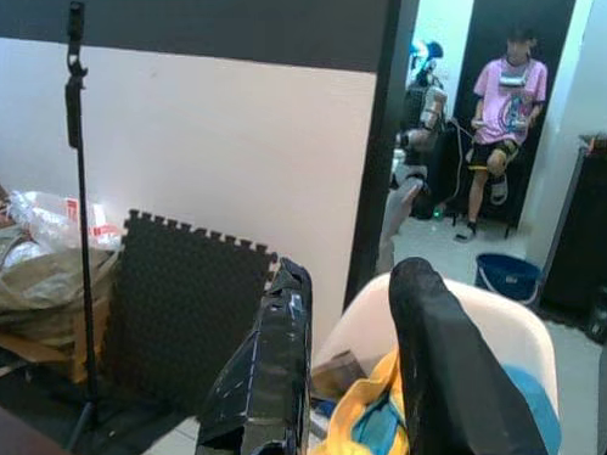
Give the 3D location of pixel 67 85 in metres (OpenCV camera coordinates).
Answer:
(-0.475, -0.285, 0.983)

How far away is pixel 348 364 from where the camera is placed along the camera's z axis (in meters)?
0.712

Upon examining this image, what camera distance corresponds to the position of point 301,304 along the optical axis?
0.298 feet

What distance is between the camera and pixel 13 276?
1271mm

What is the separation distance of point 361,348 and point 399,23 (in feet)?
2.676

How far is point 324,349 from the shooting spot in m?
0.728

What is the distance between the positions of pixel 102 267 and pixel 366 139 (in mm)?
801

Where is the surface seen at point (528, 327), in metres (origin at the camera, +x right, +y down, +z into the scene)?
(0.301, 0.134, 0.662)

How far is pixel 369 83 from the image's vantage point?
3.935 ft

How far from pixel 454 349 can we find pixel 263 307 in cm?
3.5

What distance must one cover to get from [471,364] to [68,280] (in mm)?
1410

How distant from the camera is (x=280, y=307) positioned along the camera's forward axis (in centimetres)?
8.8

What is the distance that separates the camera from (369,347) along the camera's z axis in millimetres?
713

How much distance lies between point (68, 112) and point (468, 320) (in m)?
1.081

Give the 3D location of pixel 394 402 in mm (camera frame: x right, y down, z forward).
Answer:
(108, 207, 584)

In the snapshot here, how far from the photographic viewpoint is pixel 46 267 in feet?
4.329

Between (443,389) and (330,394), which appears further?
(330,394)

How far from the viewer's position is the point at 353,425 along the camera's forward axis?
1.920ft

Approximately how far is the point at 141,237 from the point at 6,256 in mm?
359
